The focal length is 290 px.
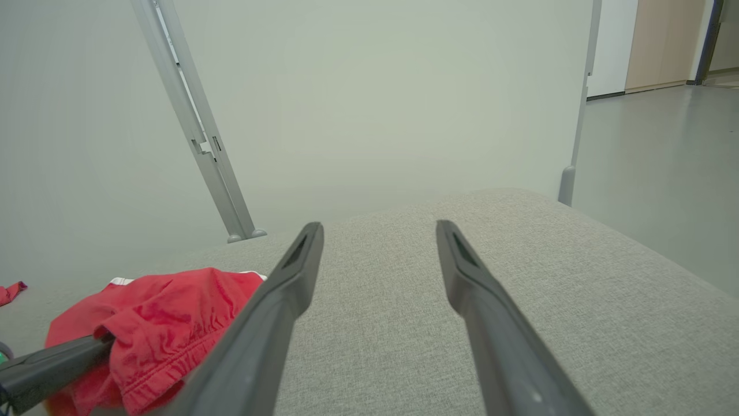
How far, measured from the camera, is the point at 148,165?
0.67 metres

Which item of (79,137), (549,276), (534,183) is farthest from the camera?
(534,183)

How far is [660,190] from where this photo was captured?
1.46m

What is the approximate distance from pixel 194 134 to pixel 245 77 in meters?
0.18

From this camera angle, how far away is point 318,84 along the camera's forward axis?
0.65 metres

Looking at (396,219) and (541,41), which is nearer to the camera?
(396,219)

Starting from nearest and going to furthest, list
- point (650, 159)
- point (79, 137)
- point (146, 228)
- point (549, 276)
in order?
point (549, 276), point (79, 137), point (146, 228), point (650, 159)

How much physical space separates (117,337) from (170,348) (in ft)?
0.11

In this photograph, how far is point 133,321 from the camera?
0.19 metres

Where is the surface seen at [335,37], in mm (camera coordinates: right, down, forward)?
(-74, -374, 621)

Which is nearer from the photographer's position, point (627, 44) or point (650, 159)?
point (650, 159)

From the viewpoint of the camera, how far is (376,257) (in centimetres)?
35.8

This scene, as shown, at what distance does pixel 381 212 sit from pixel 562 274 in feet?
0.88

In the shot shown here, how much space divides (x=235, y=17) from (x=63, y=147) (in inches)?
19.92

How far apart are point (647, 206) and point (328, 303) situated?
5.905 ft

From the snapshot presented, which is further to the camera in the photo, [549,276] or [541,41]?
[541,41]

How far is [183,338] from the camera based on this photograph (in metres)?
0.20

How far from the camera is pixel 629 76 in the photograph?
2985 mm

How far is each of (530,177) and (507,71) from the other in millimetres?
309

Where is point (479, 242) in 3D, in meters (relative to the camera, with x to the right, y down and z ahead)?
(0.138, 0.044, 0.357)

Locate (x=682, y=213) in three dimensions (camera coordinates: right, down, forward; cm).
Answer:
(148.4, 2.7, 128.7)

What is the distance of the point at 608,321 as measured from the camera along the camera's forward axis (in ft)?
0.77

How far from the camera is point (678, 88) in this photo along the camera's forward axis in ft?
10.71
